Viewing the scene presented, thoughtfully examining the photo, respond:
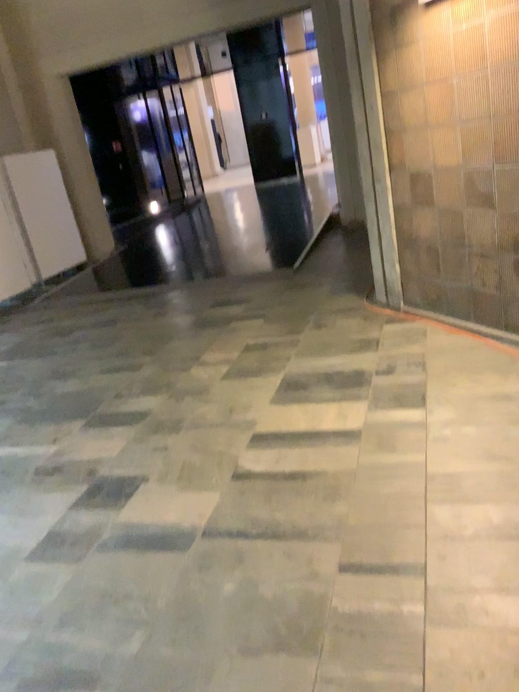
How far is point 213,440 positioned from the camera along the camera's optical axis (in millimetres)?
3123

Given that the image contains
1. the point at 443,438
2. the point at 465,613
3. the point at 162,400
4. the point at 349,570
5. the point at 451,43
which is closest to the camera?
the point at 465,613

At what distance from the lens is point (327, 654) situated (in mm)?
1747

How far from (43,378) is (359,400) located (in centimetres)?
267

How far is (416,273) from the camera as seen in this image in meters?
4.18

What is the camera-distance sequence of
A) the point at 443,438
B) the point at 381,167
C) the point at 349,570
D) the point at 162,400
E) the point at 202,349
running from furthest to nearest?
the point at 202,349, the point at 381,167, the point at 162,400, the point at 443,438, the point at 349,570

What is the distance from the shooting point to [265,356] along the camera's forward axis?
415 centimetres

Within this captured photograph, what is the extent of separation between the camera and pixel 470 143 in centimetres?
331

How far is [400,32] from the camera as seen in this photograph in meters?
3.62

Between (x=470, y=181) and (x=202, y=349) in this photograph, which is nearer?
(x=470, y=181)

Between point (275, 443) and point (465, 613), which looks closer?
point (465, 613)

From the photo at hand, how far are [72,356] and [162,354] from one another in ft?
2.88

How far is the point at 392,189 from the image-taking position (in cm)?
412

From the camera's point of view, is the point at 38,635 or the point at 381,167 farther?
the point at 381,167

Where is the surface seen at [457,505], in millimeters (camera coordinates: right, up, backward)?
(772, -649, -2240)

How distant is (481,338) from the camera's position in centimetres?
371

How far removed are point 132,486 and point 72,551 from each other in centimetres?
46

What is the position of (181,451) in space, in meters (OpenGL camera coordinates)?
(-0.41, -0.60, -3.08)

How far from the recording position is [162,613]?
6.59ft

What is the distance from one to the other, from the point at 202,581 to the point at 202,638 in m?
0.27

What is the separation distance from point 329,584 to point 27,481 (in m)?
1.87

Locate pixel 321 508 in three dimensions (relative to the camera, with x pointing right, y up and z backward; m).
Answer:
(0.26, -0.70, -2.39)

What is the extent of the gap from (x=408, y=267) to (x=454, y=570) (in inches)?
106
